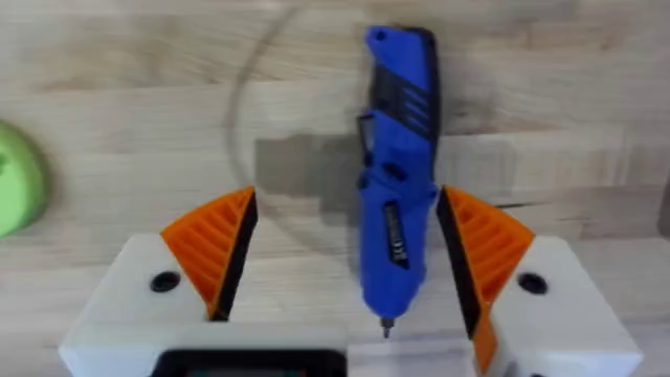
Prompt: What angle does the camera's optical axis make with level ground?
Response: 73 degrees

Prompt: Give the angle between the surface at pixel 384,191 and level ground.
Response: 17 degrees

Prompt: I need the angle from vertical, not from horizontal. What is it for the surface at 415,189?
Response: 76 degrees

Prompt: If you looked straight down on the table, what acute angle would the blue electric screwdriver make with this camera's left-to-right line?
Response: 90 degrees

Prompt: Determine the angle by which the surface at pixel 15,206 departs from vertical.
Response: 88 degrees

